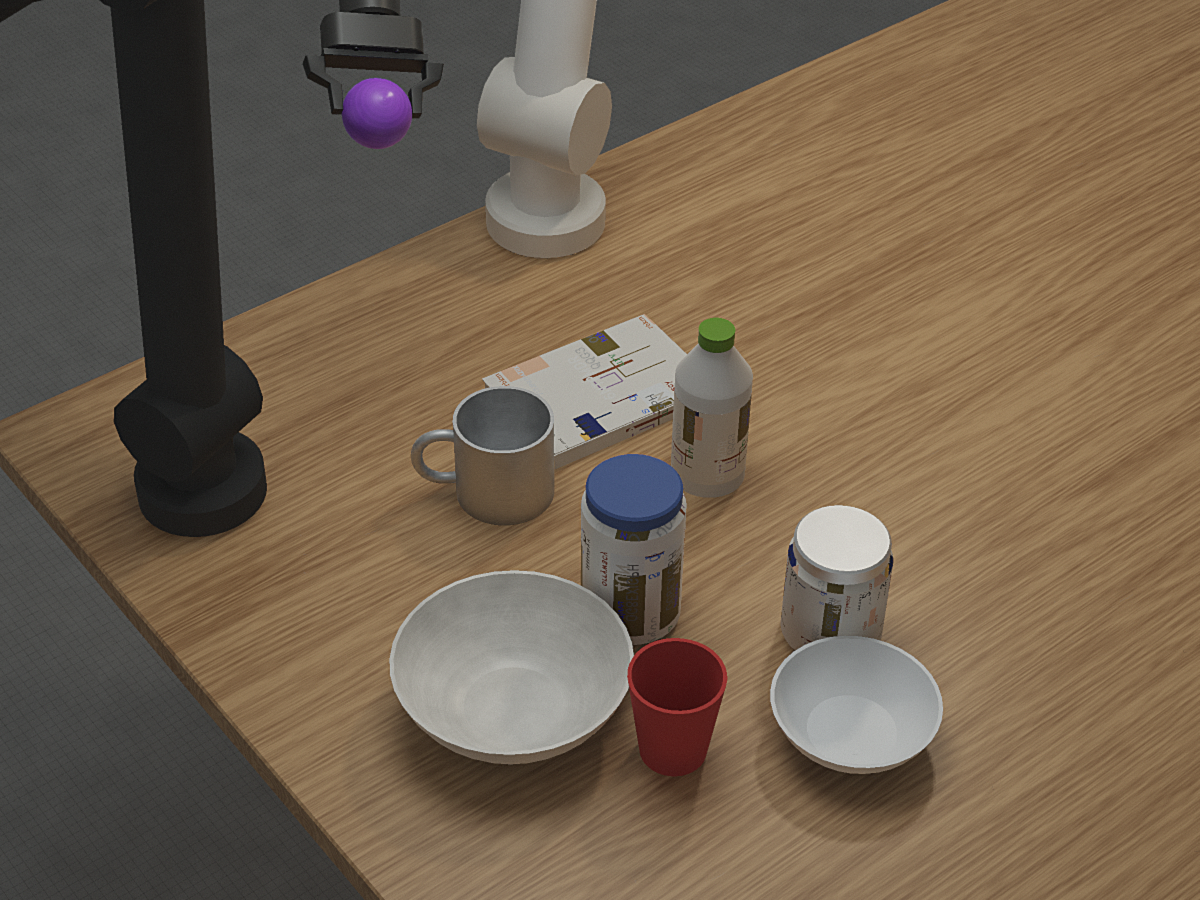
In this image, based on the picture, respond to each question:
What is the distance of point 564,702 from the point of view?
5.062ft

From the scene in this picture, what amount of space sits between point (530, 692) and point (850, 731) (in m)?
0.247

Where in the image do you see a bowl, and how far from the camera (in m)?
(511, 666), 1.570 m

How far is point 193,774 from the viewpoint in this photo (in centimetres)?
231.1

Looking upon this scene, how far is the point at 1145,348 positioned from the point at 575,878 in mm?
798

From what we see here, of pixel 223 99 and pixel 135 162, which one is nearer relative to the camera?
pixel 135 162

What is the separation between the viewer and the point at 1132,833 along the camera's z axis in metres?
1.463

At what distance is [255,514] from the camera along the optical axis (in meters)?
1.697

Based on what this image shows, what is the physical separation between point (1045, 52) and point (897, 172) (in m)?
0.308

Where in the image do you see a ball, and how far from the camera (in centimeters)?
(376, 113), 159.5 centimeters

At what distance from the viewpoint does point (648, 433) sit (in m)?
1.779

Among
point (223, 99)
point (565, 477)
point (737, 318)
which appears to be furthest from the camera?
point (223, 99)

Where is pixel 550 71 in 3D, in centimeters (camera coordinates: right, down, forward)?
(-4.6, -35.2, 186.3)

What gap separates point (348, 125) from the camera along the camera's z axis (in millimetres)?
1608

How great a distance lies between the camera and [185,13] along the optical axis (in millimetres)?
1354

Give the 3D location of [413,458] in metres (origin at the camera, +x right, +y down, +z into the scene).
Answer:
(-0.156, 0.007, 1.681)

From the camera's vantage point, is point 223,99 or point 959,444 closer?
point 959,444

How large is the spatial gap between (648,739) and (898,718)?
0.662 ft

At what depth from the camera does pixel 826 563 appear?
1515 millimetres
